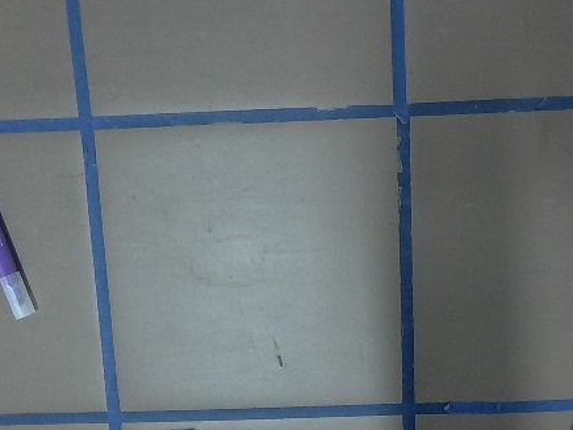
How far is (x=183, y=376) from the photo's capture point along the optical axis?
504 mm

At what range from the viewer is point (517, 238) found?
0.460 m

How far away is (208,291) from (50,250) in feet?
0.422

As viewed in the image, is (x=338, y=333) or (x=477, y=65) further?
(x=338, y=333)

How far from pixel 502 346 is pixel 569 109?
0.190m

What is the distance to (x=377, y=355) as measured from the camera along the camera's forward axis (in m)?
0.485

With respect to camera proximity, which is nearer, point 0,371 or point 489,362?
point 489,362

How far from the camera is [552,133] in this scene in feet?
1.461

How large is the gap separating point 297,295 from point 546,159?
8.58 inches

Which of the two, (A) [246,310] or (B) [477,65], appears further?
(A) [246,310]

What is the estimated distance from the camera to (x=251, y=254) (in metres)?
0.483

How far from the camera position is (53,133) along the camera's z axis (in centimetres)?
48.4

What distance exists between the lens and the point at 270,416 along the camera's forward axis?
50.2cm

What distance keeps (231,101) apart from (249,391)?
0.232m

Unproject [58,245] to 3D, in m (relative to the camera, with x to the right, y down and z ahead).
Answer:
(-0.180, 0.024, 0.497)

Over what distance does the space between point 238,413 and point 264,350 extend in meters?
0.059

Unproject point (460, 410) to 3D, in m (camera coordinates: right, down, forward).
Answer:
(0.141, 0.159, 0.485)

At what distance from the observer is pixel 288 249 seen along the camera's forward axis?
1.573 feet

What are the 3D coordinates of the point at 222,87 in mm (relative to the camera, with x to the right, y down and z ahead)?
(-48, -96, 466)

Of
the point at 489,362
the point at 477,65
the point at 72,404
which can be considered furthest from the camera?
the point at 72,404

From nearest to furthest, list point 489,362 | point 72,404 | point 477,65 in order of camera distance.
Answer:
point 477,65
point 489,362
point 72,404

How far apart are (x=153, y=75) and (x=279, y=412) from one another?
0.934ft

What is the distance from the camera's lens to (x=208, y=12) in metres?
0.459
